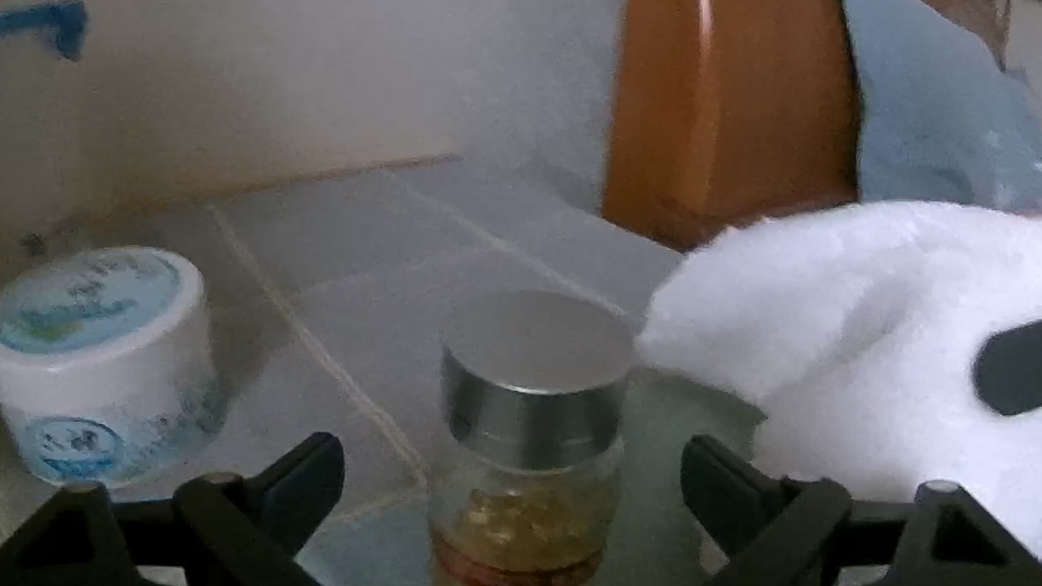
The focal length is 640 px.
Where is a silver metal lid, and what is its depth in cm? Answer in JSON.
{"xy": [532, 444], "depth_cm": 11.4}
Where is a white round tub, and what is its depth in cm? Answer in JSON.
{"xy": [94, 359], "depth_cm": 16.7}
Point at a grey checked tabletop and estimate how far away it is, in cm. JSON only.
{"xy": [435, 248], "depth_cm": 39.6}
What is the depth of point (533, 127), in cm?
62.7
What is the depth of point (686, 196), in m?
0.514
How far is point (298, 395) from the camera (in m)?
0.249
